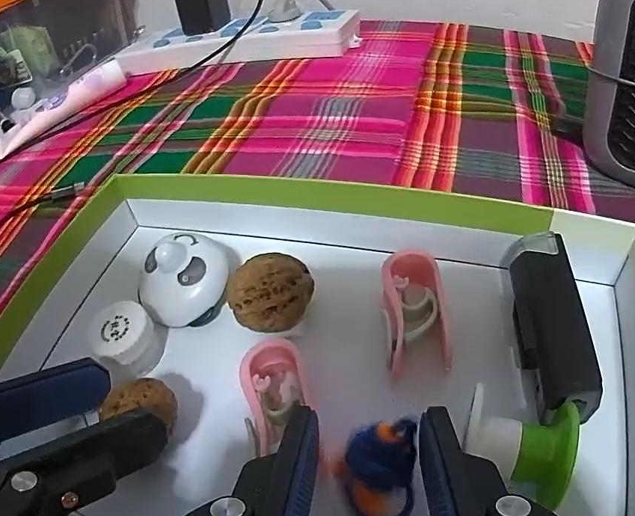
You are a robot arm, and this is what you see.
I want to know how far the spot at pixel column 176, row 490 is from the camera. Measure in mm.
134 millimetres
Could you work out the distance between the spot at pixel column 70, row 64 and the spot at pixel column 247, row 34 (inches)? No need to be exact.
11 inches
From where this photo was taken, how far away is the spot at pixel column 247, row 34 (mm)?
388 millimetres
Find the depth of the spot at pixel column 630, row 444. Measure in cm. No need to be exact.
12 centimetres
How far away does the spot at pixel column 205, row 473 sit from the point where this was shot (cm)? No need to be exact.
14 centimetres
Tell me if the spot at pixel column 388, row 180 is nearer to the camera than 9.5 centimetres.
no
